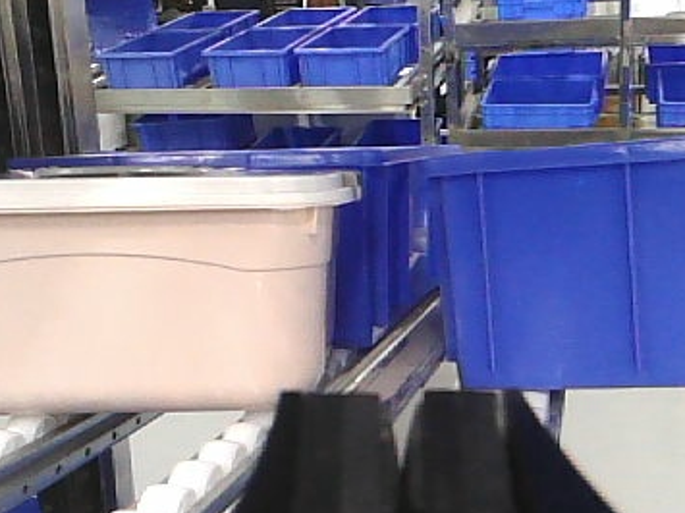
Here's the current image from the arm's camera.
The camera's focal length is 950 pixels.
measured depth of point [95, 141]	104.9 centimetres.
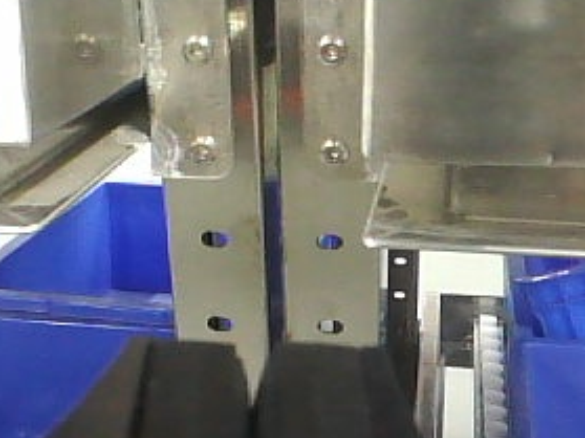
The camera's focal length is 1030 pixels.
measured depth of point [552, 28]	30.7 centimetres.
